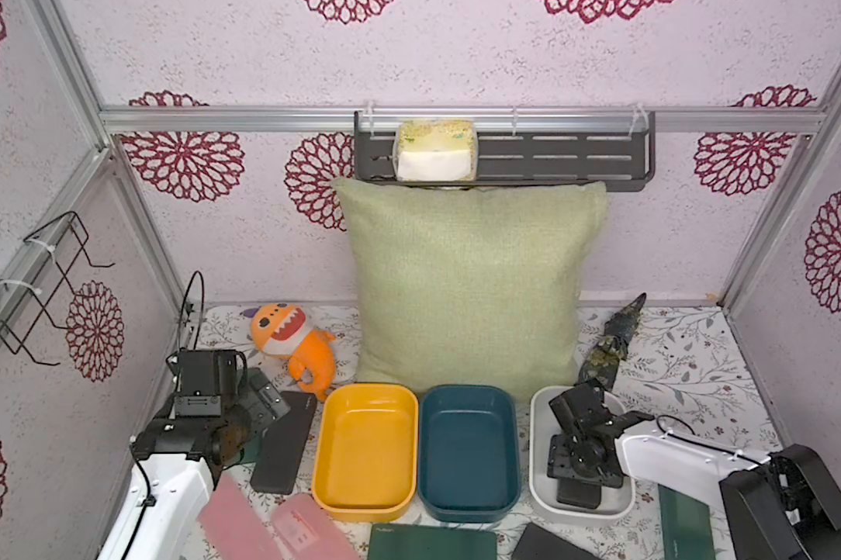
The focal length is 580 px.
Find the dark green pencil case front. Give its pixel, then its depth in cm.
(458, 551), 89.2 cm
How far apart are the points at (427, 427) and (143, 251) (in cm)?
65.6
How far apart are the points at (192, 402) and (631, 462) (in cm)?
49.9
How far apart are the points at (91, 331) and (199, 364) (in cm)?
46.8
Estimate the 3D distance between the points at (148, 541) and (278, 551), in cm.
45.8
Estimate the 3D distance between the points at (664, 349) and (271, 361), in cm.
78.7
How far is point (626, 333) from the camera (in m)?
1.144
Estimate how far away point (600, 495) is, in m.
0.932
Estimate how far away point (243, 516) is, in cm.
93.5
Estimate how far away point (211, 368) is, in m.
0.623
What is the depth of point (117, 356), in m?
1.043
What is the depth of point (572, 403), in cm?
78.4
